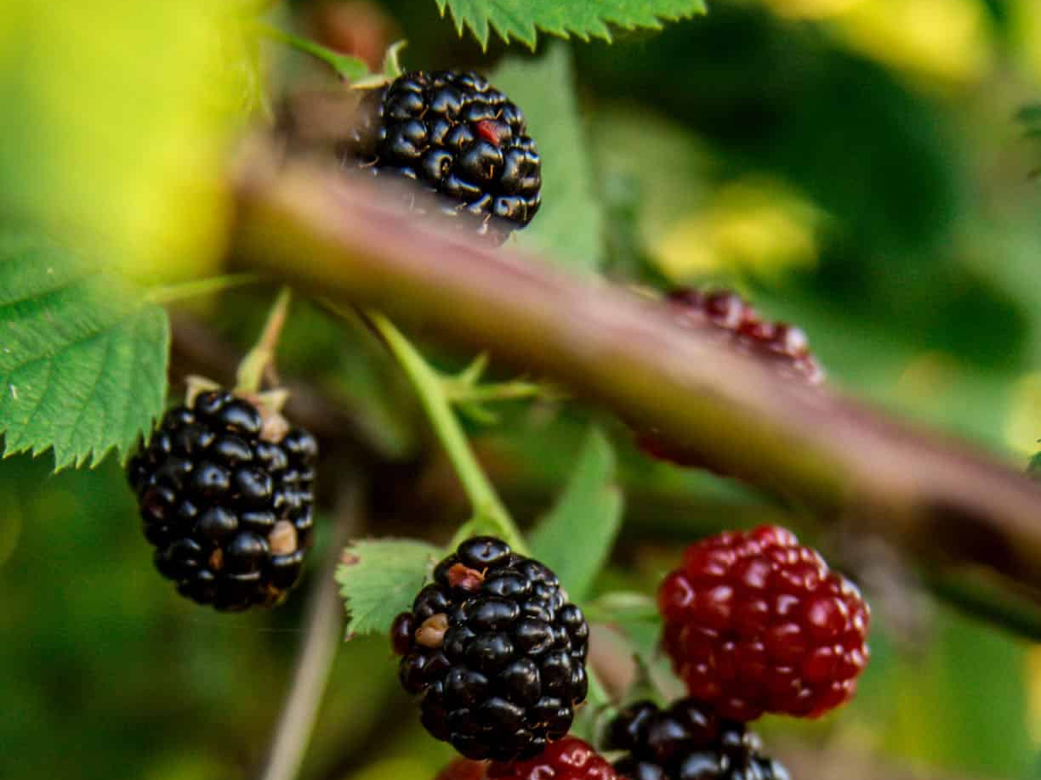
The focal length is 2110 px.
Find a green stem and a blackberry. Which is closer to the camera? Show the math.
Green stem: at (449, 430), depth ≈ 22.0 cm
Blackberry: at (492, 652), depth ≈ 19.3 cm
Comparison: 19.3 < 22.0
Answer: blackberry
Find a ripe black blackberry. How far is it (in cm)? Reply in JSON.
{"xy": [228, 500], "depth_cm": 21.3}
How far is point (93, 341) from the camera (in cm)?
20.9
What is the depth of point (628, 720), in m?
0.23
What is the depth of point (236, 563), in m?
0.22
